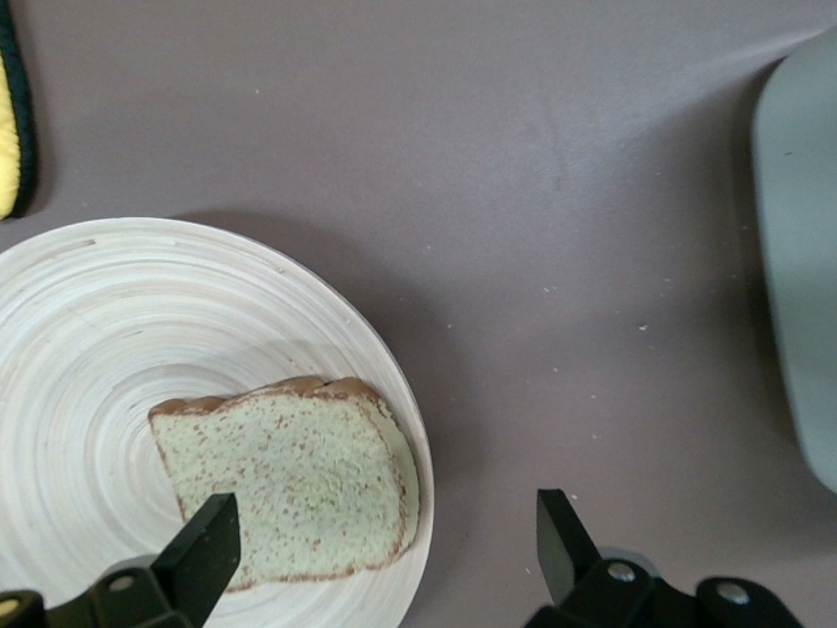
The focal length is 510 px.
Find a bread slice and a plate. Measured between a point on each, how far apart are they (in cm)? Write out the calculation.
Bread slice: at (311, 457), depth ≈ 26.8 cm
Plate: at (128, 314), depth ≈ 28.7 cm
Offset across the image ≈ 13.3 cm
Depth offset = 28.7 - 26.8 = 1.9 cm
Distance = sqrt(offset across the image^2 + depth offset^2) = sqrt(13.3^2 + 1.9^2) = 13.4 cm
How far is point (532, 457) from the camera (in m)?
0.297
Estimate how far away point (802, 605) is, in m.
0.297
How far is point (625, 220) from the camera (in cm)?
27.6
